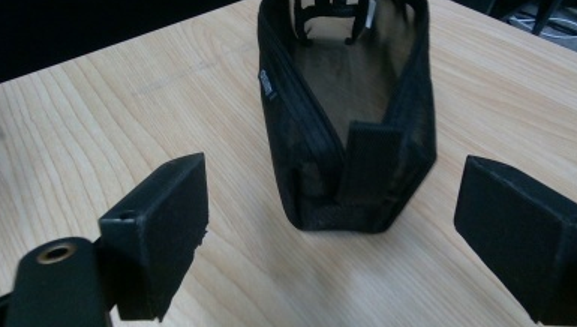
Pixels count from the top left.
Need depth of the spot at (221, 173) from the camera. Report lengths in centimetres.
approximately 20.5 cm
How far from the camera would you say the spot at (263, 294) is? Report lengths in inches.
approximately 6.2 in
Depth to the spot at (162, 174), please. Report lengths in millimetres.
approximately 82 mm
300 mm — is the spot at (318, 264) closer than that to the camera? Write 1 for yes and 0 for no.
1
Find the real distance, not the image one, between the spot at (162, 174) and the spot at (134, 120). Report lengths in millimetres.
approximately 177 mm
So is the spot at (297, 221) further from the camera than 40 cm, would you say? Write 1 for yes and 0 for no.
0
